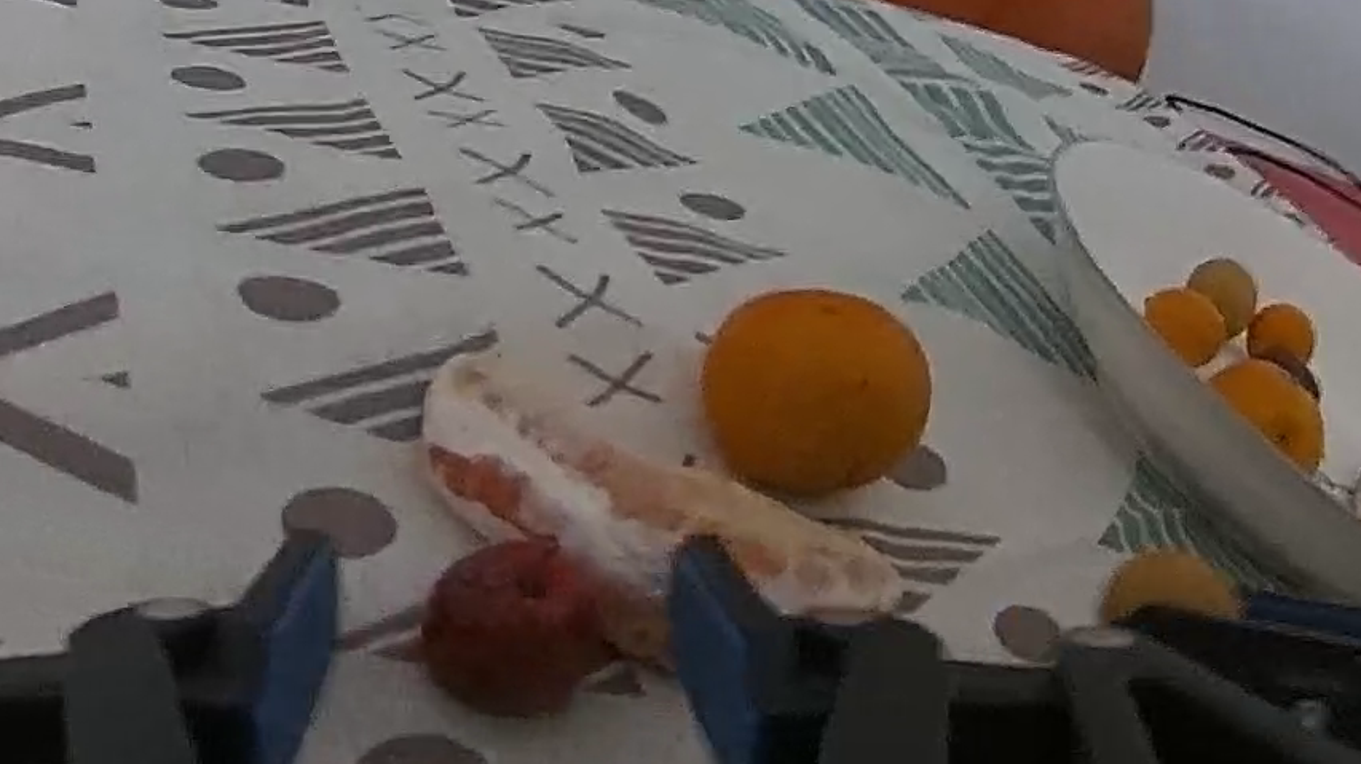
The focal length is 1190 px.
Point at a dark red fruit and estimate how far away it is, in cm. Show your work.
Position in the image: (509, 638)
Edge pixels: (450, 693), (575, 568)
Size in the image = √((575 - 450)² + (693 - 568)²) = 177 px
Actual size ≈ 2.4 cm
Depth = focal length · actual size / size in the image = 1190 · 2.4 / 177 = 16.1 cm
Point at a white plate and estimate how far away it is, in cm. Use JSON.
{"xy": [1140, 214], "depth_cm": 33.4}
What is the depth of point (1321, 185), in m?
0.600
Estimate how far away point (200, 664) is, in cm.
9.9
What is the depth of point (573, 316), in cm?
23.4
